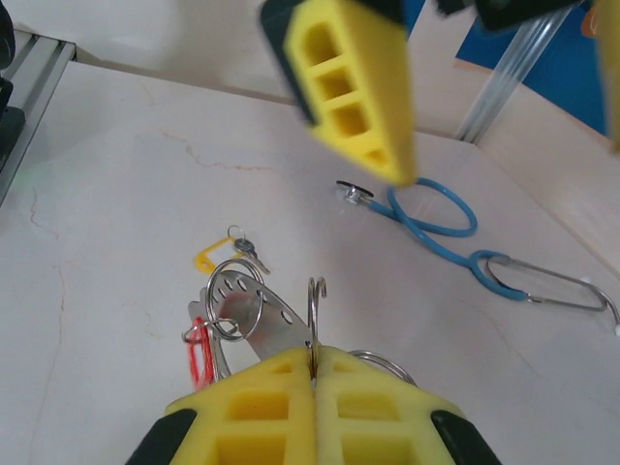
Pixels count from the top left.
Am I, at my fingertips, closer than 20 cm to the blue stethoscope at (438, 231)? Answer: No
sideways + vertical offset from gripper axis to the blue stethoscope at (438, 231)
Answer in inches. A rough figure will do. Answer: Right: 6 in, then down: 5 in
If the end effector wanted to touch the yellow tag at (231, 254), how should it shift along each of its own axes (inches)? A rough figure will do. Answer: Left: 3 in, then down: 3 in, then forward: 8 in
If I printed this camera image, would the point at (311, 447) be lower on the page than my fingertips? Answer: Yes
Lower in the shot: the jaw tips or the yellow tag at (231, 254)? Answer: The jaw tips
